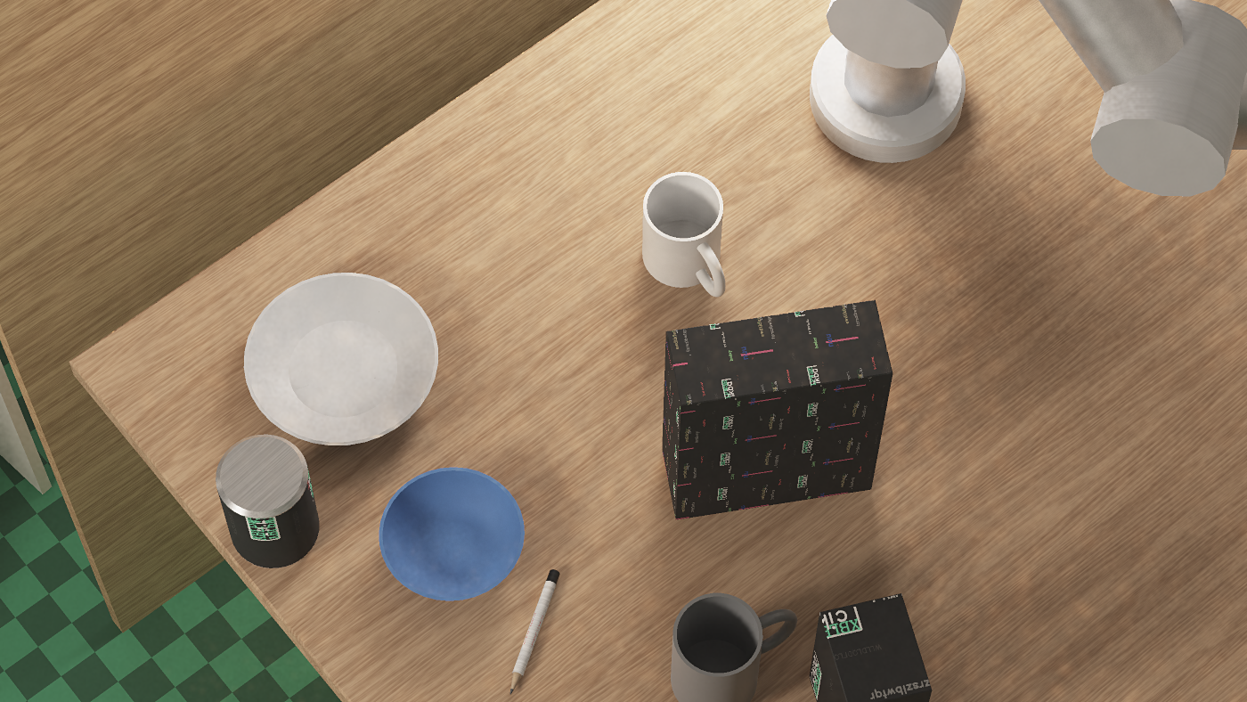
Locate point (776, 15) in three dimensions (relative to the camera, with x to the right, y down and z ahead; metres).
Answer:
(0.139, -0.306, 2.697)

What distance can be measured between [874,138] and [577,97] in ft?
0.889

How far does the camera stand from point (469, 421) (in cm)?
250.8

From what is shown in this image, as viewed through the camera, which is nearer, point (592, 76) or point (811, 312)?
point (811, 312)

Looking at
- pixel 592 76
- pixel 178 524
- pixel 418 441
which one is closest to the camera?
pixel 418 441

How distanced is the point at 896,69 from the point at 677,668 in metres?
0.565

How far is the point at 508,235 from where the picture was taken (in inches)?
102.01

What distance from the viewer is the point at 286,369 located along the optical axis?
2525mm

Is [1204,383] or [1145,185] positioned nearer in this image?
[1145,185]

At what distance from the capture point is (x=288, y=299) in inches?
99.89

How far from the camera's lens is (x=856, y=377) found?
2285 millimetres

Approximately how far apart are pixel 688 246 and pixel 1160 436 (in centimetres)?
43.0

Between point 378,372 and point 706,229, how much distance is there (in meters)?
0.315

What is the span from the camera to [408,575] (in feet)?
7.957

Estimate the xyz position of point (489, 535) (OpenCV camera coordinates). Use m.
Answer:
(-0.111, 0.153, 2.456)

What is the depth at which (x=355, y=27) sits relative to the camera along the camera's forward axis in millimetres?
2705

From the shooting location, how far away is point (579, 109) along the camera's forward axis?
265.1 centimetres
